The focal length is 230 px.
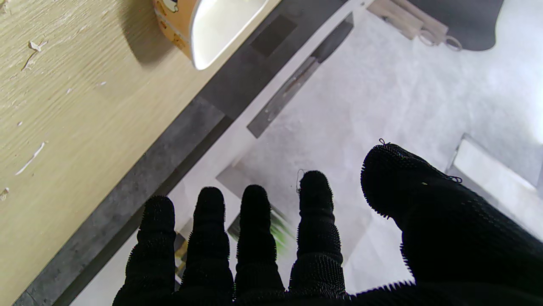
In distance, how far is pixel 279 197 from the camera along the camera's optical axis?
0.477 metres

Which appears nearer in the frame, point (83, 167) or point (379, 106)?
point (83, 167)

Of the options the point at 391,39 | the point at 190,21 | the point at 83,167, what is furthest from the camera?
the point at 391,39

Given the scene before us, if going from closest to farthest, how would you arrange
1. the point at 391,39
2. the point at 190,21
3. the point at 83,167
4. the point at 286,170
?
the point at 190,21 → the point at 83,167 → the point at 286,170 → the point at 391,39

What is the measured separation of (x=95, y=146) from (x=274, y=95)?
1.155 ft

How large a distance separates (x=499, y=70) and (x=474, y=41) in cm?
9.9

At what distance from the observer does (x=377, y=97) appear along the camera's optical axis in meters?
0.548

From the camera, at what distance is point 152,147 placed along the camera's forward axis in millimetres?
454

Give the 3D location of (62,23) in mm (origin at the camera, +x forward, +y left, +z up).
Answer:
(156, 138, 90)

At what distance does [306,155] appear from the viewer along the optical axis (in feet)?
1.651

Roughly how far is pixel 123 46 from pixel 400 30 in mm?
665

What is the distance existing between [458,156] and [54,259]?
833 millimetres

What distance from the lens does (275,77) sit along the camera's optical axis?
0.528m

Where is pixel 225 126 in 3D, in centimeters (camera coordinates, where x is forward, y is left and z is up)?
(49.2, 8.2, 5.9)

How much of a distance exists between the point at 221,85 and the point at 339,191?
33.9 cm

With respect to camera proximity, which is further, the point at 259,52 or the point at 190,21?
the point at 259,52

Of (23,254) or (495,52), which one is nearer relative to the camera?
(23,254)

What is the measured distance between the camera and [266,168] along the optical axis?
1.602ft

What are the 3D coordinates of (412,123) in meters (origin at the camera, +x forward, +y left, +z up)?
(0.539, -0.349, 0.071)

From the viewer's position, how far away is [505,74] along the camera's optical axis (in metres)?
0.595

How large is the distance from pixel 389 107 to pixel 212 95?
1.338 feet

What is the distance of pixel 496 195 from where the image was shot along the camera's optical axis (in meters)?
0.503

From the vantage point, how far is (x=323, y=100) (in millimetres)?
533
